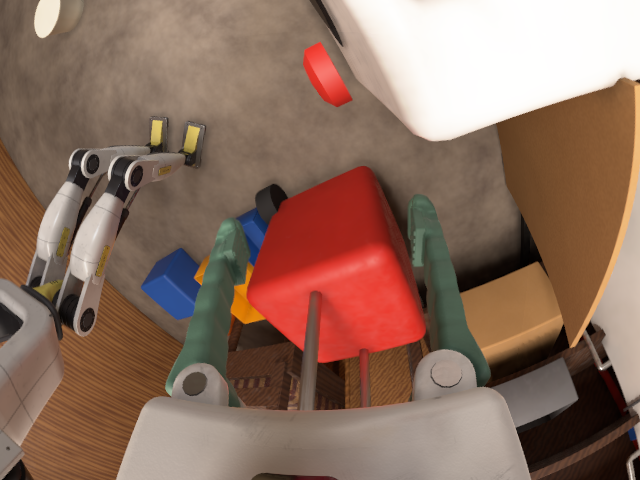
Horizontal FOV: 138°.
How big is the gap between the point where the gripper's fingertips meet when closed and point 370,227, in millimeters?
545

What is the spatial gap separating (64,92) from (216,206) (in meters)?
1.24

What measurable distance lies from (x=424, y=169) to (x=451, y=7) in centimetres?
103.7

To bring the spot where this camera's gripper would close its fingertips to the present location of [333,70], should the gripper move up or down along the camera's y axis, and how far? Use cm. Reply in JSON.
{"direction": "up", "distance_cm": 11.7}

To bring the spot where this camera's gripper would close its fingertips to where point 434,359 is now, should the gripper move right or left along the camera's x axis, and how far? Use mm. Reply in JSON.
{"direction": "right", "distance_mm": 30}

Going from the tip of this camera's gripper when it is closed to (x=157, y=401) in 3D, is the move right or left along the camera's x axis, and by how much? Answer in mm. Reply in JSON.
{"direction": "left", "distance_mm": 49}

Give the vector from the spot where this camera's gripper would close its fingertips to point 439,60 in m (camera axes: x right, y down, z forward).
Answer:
(0.104, -0.153, 0.008)

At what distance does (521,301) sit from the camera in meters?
0.84

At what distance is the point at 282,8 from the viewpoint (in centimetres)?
72.8

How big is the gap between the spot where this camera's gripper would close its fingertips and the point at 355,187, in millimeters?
769

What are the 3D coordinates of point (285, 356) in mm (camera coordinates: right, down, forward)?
(-171, 578, 1226)

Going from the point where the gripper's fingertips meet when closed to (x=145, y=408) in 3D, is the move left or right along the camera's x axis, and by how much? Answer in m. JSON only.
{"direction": "left", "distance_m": 0.052}

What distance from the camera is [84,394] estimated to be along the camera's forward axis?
1214 mm

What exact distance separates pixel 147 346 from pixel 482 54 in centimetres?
276.4

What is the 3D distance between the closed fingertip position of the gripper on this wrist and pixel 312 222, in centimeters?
70.7

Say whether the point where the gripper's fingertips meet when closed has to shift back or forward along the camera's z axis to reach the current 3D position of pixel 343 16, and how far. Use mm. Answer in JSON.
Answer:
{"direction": "forward", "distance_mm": 65}

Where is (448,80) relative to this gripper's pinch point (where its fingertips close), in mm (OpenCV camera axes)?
(116, -139, 19)

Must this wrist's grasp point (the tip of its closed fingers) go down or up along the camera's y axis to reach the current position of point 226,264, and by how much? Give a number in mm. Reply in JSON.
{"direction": "down", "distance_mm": 23}

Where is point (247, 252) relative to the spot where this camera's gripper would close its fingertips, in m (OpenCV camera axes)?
(-0.054, 0.017, 0.003)

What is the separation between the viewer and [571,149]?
1.150 feet
